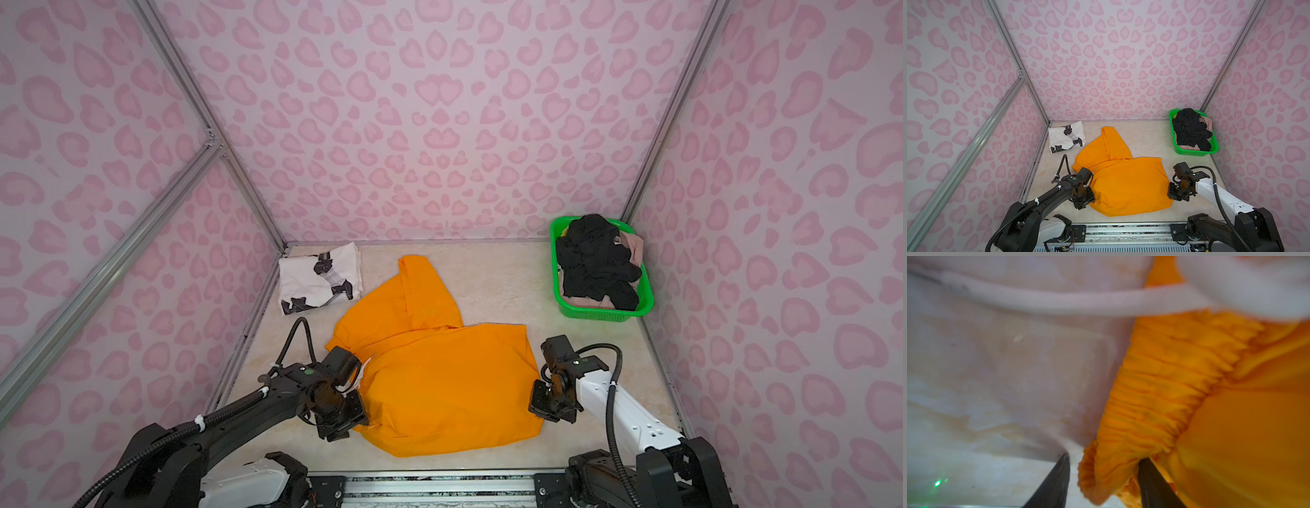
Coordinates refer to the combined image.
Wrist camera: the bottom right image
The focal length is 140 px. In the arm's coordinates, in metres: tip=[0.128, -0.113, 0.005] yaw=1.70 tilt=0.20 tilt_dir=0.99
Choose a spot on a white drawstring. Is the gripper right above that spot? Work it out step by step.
White drawstring: at (1060, 302)
Going straight down, the gripper lands at: (1102, 463)
Gap right in the picture ≈ -0.014 m
Gap up in the picture ≈ 0.089 m
Picture right, in the arm's axes = (cos(yaw), sin(yaw)) = (cos(1.70), sin(1.70)) = (-0.129, 0.992)
Picture up, in the arm's axes = (-sin(yaw), cos(yaw)) = (-0.992, -0.129)
Move = gap right × picture right + gap up × picture up = -0.014 × (-0.129, 0.992) + 0.089 × (-0.992, -0.129) = (-0.086, -0.025) m
Target = tip + move = (0.128, -0.113) + (-0.086, -0.025) = (0.042, -0.138) m
Distance to move = √((-0.086)² + (-0.025)²) = 0.090 m
Lined up (within 0.02 m)? 0.090 ≥ 0.02, so no
